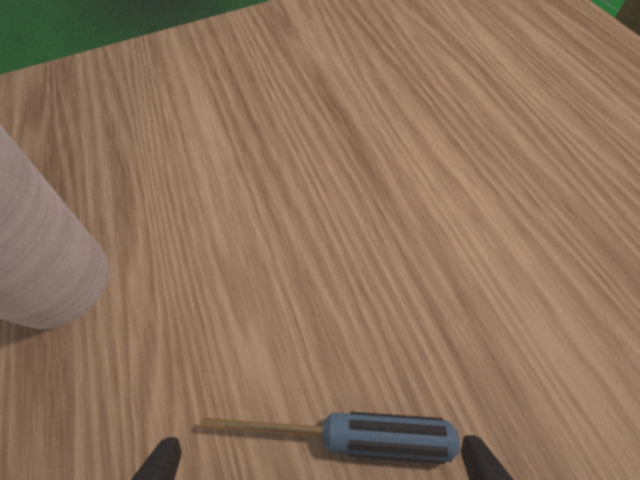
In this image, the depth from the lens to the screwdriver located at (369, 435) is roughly 0.144 m.
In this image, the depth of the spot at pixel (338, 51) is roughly 0.283 m.
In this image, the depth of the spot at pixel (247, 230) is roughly 0.211 m.
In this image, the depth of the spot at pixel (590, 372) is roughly 0.164 m.
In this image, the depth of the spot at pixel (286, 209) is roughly 0.216 m.
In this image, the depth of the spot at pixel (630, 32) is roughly 0.272 m.
